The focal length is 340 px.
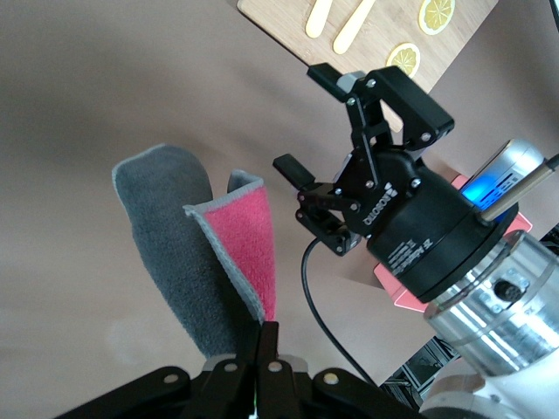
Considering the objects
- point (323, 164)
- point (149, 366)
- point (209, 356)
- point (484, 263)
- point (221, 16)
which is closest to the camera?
point (209, 356)

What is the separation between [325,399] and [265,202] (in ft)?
0.421

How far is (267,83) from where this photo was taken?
0.452 m

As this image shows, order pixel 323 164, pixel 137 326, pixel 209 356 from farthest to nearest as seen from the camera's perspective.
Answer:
pixel 137 326
pixel 323 164
pixel 209 356

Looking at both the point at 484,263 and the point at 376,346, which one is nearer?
the point at 484,263

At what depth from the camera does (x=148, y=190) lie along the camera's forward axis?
18.2 centimetres

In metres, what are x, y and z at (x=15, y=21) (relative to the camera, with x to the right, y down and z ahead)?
(-0.256, -0.184, 0.324)

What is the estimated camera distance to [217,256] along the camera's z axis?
0.162m

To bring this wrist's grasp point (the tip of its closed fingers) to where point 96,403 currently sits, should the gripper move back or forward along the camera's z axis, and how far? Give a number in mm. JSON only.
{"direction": "back", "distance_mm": 67}

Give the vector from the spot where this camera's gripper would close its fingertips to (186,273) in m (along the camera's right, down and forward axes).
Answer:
(-0.037, -0.032, 0.004)

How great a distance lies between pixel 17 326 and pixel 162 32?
490mm

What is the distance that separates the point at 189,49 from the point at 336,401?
1.326 ft

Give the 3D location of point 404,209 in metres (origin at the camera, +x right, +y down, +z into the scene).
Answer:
(0.089, -0.003, 0.245)

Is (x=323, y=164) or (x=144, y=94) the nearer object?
(x=144, y=94)

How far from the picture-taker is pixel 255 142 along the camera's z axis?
49.6 cm

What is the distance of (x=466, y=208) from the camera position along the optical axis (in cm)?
23.4

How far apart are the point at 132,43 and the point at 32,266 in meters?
0.340

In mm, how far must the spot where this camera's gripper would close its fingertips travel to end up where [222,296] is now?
29

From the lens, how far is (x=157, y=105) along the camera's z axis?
415 mm

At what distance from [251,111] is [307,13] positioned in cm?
13.9

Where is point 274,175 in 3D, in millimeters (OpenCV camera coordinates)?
(-12, -60, 544)

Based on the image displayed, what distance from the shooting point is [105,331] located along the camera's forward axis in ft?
1.960

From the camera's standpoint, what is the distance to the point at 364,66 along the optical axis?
1.594 ft

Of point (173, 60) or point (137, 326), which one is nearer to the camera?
point (173, 60)

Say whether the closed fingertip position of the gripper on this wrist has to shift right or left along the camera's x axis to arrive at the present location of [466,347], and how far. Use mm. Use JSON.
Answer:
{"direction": "right", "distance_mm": 137}

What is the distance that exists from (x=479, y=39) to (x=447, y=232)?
0.482 meters

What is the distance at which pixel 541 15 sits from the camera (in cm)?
57.1
